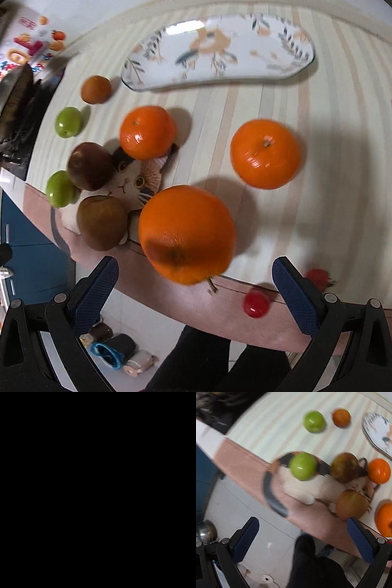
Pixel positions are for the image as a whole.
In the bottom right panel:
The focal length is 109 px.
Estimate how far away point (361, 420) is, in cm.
23.4
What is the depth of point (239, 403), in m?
0.27
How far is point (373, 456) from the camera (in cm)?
21.5
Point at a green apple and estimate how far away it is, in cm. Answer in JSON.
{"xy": [303, 466], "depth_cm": 17.2}
